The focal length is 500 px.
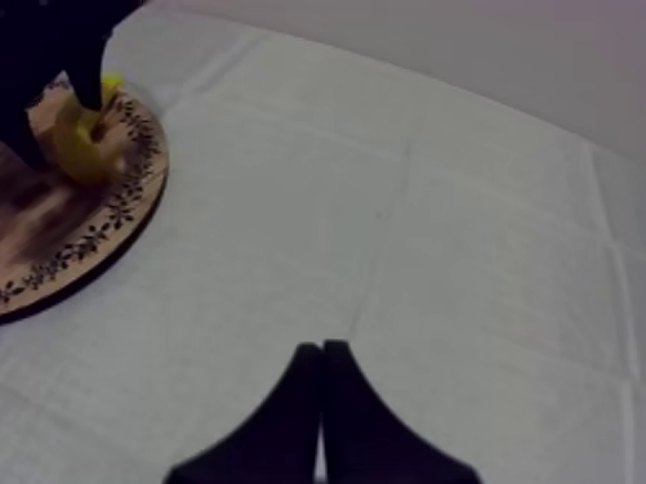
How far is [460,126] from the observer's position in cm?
52.7

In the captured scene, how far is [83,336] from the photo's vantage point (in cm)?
27.3

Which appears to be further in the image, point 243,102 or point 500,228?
point 243,102

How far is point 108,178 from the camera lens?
36.0cm

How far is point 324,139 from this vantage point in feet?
1.50

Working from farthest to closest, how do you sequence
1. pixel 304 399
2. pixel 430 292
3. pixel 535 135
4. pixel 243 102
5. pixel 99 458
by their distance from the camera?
pixel 535 135 → pixel 243 102 → pixel 430 292 → pixel 99 458 → pixel 304 399

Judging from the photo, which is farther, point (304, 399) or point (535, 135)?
point (535, 135)

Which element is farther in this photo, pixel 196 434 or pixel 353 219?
pixel 353 219

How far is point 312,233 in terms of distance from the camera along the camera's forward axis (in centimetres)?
37.1

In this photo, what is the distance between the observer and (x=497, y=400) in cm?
30.0

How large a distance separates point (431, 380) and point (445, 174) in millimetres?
222

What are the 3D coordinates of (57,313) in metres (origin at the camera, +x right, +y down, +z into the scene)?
(-0.166, 0.044, 0.279)

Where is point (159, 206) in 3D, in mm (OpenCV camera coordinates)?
(-123, -27, 362)

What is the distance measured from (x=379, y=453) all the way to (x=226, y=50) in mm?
554

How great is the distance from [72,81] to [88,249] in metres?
0.12

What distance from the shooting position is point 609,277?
0.41m

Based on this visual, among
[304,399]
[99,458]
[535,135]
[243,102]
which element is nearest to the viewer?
[304,399]

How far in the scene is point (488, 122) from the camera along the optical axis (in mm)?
546

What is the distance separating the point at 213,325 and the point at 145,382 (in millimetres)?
57

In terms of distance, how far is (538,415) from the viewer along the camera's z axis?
296 mm

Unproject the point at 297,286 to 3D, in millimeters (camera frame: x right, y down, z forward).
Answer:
(-17, 30, 334)

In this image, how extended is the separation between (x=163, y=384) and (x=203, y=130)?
0.815 feet

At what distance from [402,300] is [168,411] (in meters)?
0.17
